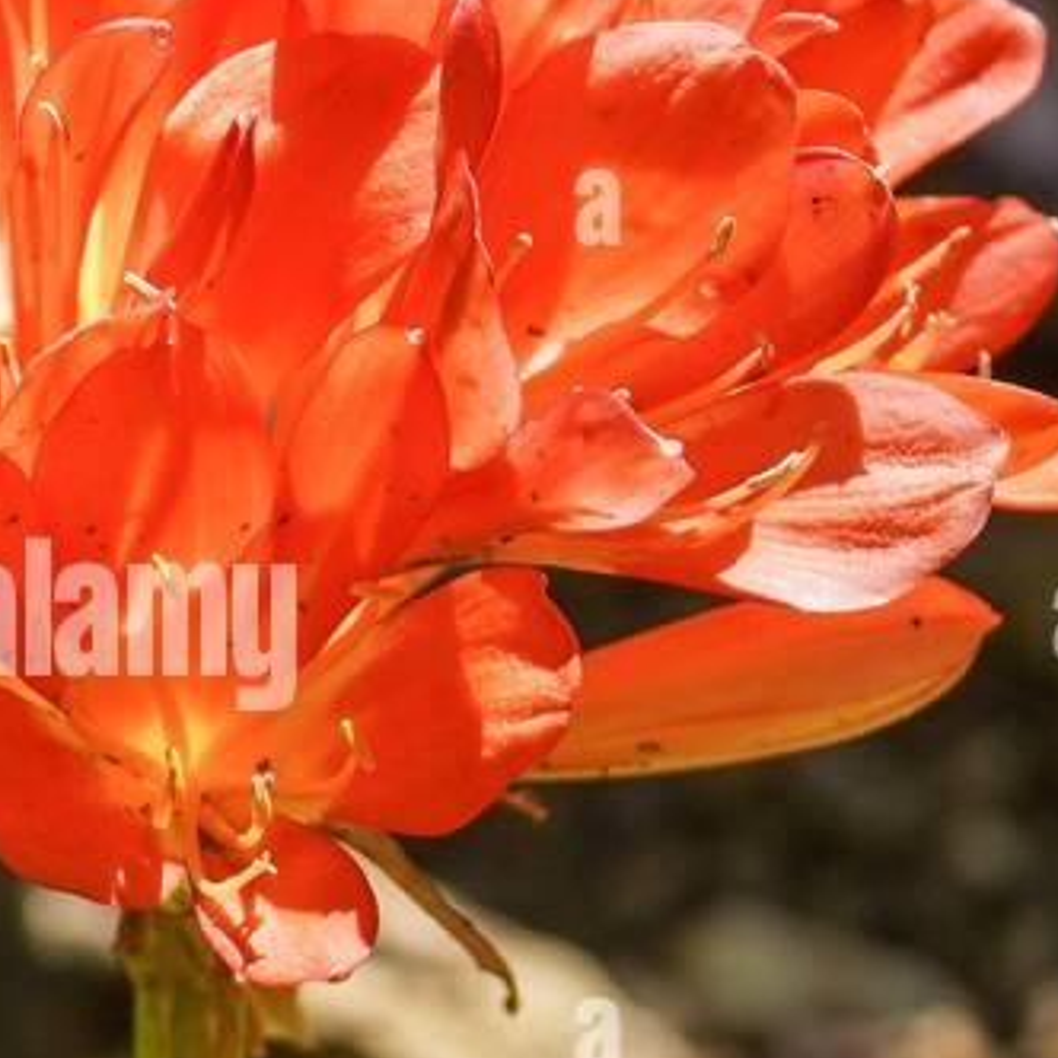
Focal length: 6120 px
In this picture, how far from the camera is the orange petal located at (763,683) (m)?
0.611 m.
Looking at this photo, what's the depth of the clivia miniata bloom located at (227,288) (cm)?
55.8 cm.
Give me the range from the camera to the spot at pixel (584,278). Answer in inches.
22.8 in.
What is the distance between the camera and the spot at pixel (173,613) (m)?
0.558 m.
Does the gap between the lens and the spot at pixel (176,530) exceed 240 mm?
Yes.
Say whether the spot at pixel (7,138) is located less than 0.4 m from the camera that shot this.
No.
